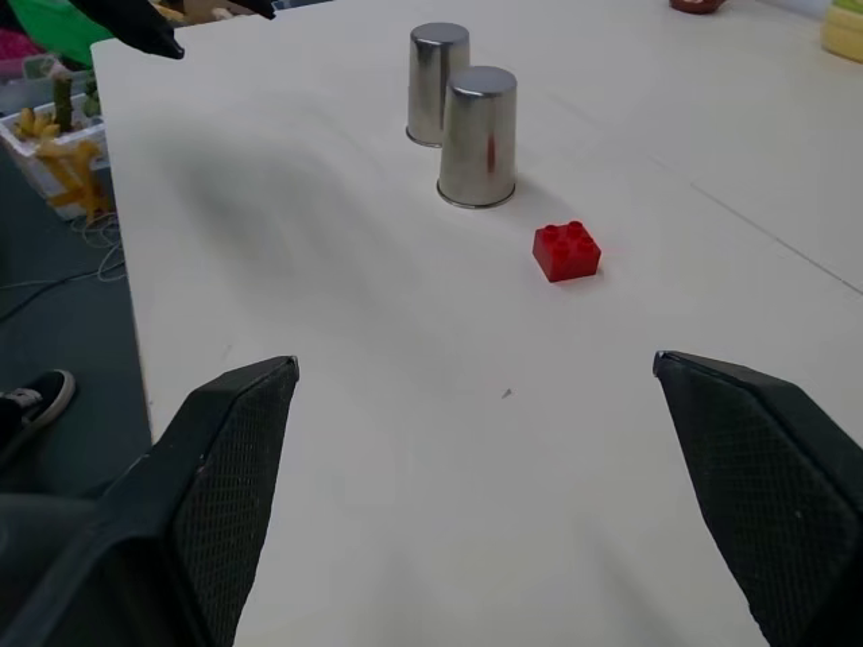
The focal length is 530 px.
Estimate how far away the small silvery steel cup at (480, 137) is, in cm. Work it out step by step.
Actual span ~ 9.3 cm
Edge pixels: (474, 208), (487, 66)
Span in pixels = sqrt((487 - 474)**2 + (208 - 66)**2) = 143 px
Distance = focal length * actual span / span in pixels = 530 * 9.3 / 143 = 34.5 cm
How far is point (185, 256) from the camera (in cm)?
35.0
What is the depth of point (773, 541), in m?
0.069
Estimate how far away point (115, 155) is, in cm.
45.3
